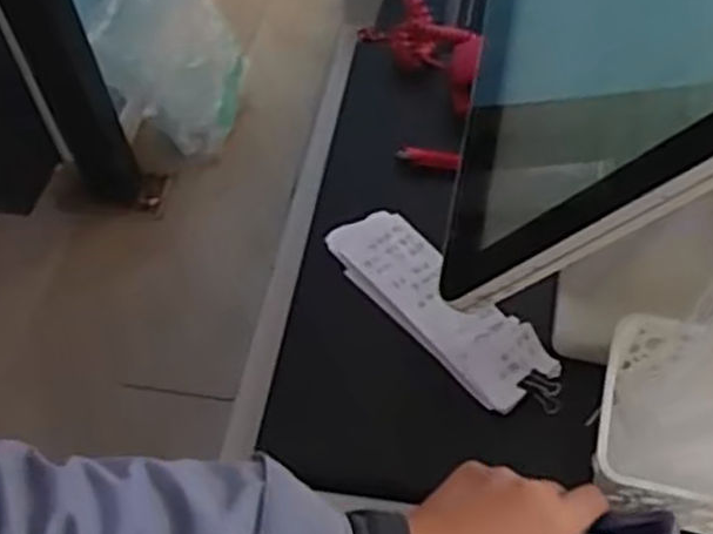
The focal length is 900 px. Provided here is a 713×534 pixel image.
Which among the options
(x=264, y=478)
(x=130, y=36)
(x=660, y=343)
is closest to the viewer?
(x=264, y=478)

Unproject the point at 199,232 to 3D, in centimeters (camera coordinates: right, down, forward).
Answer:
(-32.0, -6.8, 190.4)

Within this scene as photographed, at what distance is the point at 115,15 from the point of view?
172.1 cm

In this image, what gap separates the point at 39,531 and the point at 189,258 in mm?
1542

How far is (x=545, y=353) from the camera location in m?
0.609

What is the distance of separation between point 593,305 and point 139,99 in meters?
1.395

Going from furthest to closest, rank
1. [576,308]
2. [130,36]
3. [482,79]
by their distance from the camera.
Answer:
[130,36], [482,79], [576,308]

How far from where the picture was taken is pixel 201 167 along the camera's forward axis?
75.15 inches

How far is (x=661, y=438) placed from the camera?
0.513 metres

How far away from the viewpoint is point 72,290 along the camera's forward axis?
6.328 ft

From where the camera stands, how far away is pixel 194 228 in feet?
6.245

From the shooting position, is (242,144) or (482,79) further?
(242,144)

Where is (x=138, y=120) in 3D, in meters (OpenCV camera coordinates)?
(-0.427, -0.289, 1.853)

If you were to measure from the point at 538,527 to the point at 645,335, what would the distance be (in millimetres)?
167

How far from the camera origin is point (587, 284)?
0.611 metres

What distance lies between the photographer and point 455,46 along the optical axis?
0.760 metres

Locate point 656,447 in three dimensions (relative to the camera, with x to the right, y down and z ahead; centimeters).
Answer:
(17.8, 10.8, 51.3)

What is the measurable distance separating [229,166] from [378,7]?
3.292 feet

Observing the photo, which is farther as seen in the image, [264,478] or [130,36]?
[130,36]

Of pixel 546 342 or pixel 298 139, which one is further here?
pixel 298 139

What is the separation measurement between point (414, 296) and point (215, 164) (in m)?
1.317

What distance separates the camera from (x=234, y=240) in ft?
6.218

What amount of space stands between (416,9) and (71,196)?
1.305 m
